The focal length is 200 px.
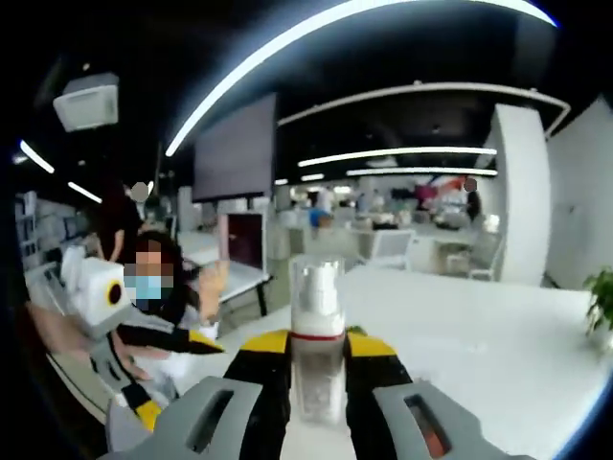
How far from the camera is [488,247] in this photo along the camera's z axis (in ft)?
5.10

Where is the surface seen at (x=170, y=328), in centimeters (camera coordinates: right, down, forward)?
(-18.0, 10.7, 18.0)

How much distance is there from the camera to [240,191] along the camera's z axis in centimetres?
63.3

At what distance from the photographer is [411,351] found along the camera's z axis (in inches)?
18.25

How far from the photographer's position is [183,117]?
235.6 cm

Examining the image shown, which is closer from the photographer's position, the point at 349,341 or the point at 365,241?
the point at 349,341

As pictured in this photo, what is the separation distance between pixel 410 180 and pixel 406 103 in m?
2.48

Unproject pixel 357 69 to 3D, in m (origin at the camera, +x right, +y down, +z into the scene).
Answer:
(0.505, -2.215, 1.917)

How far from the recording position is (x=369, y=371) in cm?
6.9

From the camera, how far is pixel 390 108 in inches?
110.03

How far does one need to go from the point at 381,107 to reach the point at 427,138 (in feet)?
4.95

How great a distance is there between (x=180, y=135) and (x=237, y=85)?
1425 mm

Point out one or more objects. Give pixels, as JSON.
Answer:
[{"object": "potted plant", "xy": [601, 307]}]

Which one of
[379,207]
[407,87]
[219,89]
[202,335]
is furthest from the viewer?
[379,207]

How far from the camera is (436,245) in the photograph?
2164 millimetres

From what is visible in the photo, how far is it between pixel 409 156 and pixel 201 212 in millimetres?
5613

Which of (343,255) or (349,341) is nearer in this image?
(349,341)

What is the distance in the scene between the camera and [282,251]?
393.7cm
